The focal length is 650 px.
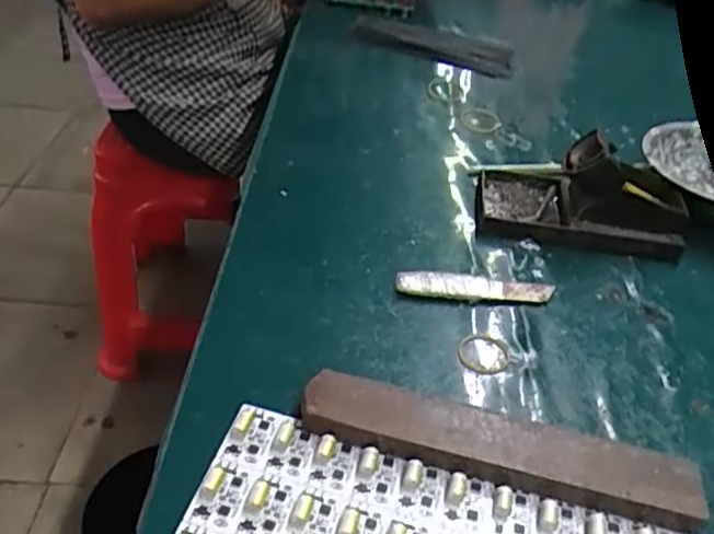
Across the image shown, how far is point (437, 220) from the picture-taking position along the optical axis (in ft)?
1.577

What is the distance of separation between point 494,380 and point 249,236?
0.186 metres

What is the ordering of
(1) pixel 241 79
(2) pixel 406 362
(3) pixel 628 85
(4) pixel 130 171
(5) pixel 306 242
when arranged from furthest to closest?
(4) pixel 130 171 > (1) pixel 241 79 > (3) pixel 628 85 > (5) pixel 306 242 > (2) pixel 406 362

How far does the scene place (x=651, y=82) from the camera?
707 millimetres

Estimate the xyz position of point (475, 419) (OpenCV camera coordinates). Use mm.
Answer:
(61, 79, 334)

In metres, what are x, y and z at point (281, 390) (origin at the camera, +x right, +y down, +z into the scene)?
(-0.041, 0.068, 0.358)

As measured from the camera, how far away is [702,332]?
0.418 meters

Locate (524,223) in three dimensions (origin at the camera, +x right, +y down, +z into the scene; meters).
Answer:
(0.121, -0.031, 0.470)

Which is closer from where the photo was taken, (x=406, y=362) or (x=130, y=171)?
(x=406, y=362)

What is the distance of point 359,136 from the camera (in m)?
0.530

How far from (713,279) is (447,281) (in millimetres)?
197

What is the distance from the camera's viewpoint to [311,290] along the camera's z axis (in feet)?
1.355

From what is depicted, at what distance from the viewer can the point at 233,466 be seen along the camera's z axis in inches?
12.60

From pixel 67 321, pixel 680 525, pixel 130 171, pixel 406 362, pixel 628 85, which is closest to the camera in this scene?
pixel 680 525

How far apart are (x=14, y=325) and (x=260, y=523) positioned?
1.257 m

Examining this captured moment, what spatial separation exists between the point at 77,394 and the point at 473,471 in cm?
103.2

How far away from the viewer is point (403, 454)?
32.5cm

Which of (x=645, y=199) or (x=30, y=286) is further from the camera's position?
(x=30, y=286)

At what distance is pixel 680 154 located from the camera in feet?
1.786

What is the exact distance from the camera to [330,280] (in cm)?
42.0

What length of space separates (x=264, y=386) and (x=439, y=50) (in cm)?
43.2

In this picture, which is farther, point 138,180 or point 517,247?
point 138,180

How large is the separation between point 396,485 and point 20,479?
100.8cm
